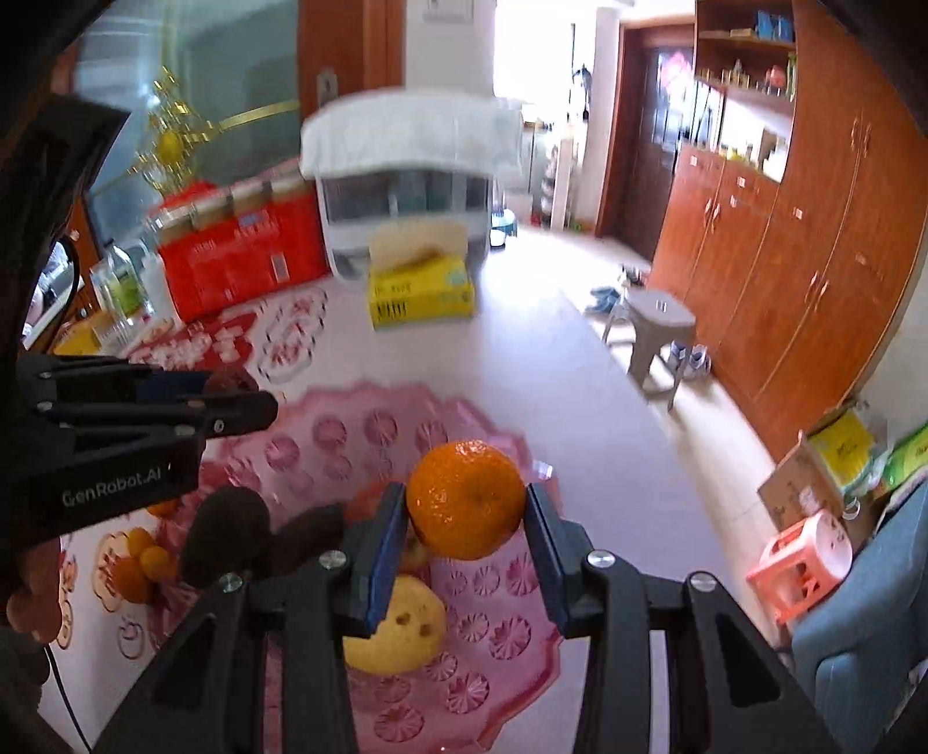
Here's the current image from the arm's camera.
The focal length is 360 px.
Should a claim that the yellow tissue box at (430, 289) takes up less space than the orange at (465, 490) be corrected?
yes
Suppose a gap were cut just big enough for the orange at (465, 490) to drop through. Could the yellow tissue box at (430, 289) be dropped through it?
no
